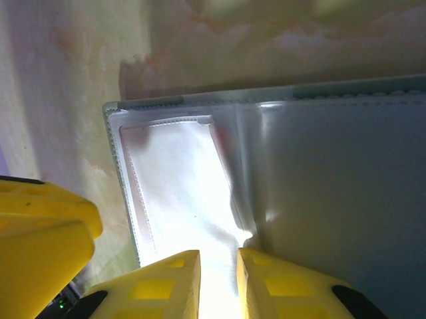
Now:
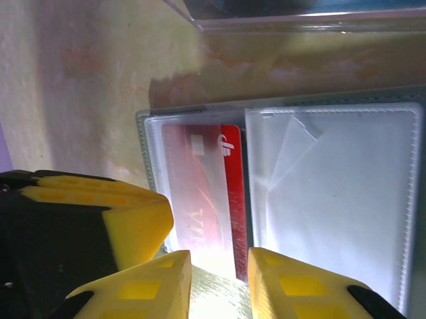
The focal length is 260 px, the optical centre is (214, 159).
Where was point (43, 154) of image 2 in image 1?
[26, 146]
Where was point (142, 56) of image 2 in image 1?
[110, 25]
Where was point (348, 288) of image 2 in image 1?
on the gripper
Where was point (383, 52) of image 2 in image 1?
out of view
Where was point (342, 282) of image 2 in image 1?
on the gripper
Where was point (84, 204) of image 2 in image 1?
out of view
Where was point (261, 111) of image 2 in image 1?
[261, 101]
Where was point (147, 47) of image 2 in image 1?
[114, 13]
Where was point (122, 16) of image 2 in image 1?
out of view
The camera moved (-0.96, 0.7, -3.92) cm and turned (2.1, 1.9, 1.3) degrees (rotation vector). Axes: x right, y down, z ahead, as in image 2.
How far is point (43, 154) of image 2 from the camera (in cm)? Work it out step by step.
Same point in image 1: (26, 146)
Lens distortion: small
With the camera's turn undone = (26, 146) rotated by (-2.1, -1.9, -1.3) degrees = (13, 160)
Parallax in x = 13 - 43 = -30 px
Pixels from centre = 13 - 214 = -201 px
Depth = (focal length × move right - pixels from centre × move ahead) / parallax = (260 × (-0.96) - (-201) × (-3.92)) / (-30) = (-249.6 - 787.92) / (-30) = -1037.52 / (-30) = 34.6 cm
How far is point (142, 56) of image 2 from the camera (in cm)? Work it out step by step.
Same point in image 1: (110, 25)
Lens distortion: small
With the camera's turn undone = (110, 25) rotated by (-2.1, -1.9, -1.3) degrees = (99, 38)
Parallax in x = 99 - 142 = -43 px
Pixels from centre = 99 - 214 = -115 px
Depth = (focal length × move right - pixels from centre × move ahead) / parallax = (260 × (-0.96) - (-115) × (-3.92)) / (-43) = (-249.6 - 450.8) / (-43) = -700.4 / (-43) = 16.3 cm
